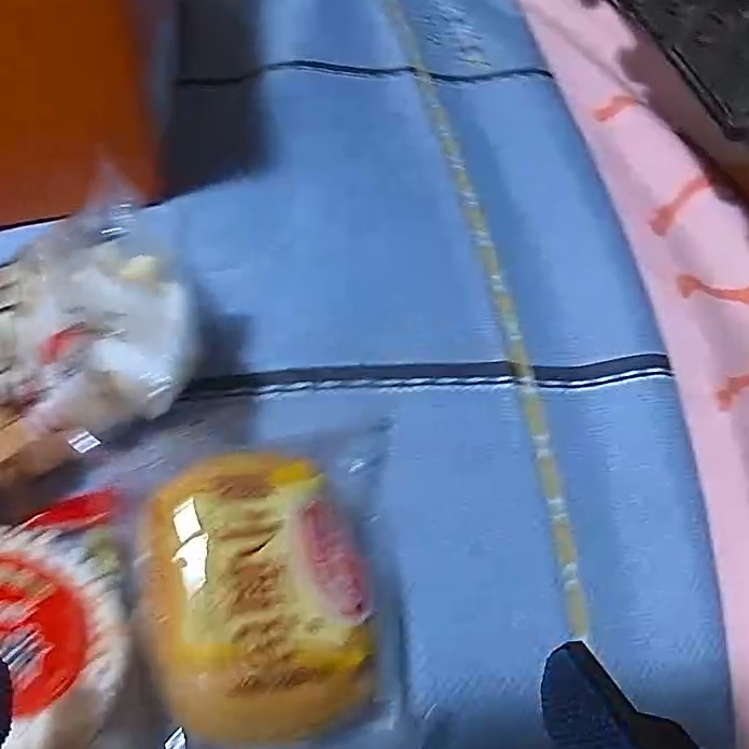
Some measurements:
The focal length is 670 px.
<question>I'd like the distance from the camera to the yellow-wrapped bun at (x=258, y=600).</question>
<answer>Around 5.5 in.</answer>
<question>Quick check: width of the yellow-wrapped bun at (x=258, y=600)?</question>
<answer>Approximately 2.1 in.</answer>
